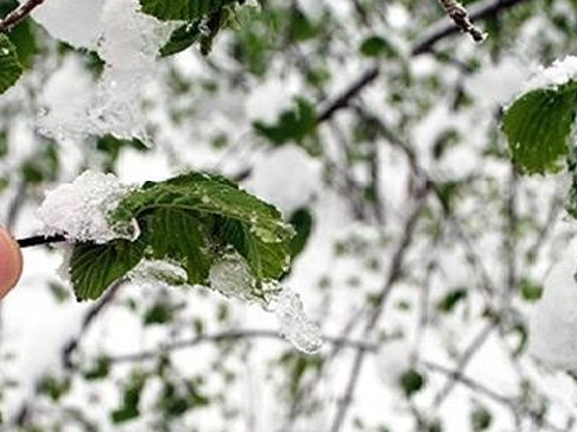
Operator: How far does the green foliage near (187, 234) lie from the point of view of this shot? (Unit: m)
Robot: around 0.423 metres
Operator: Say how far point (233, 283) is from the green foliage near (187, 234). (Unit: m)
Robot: around 0.017 metres
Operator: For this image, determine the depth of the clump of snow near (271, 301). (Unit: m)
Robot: around 0.424 metres
